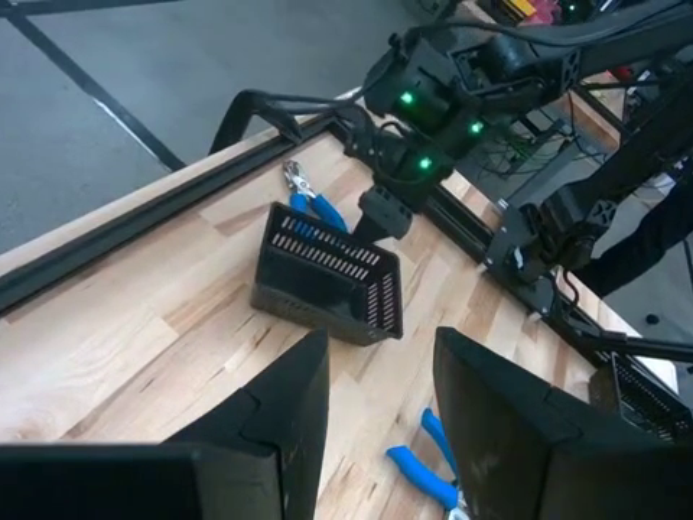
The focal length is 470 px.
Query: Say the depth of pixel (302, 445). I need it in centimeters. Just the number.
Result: 7.1
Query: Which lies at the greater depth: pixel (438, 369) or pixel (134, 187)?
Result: pixel (134, 187)
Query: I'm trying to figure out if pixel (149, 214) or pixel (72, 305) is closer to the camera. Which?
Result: pixel (72, 305)
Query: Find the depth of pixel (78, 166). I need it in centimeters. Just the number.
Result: 150.3
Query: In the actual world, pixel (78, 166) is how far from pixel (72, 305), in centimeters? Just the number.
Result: 135.2
